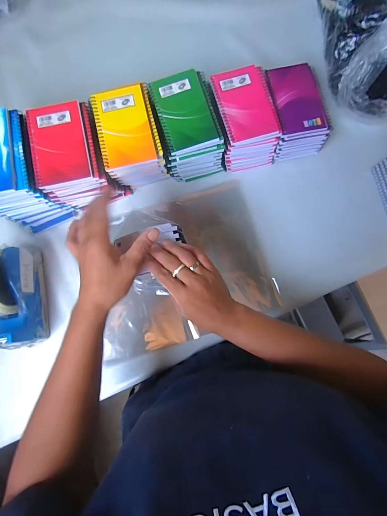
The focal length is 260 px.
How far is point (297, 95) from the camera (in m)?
0.45
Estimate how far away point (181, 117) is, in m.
0.42
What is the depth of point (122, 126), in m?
0.41
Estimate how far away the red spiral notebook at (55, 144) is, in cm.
40.4
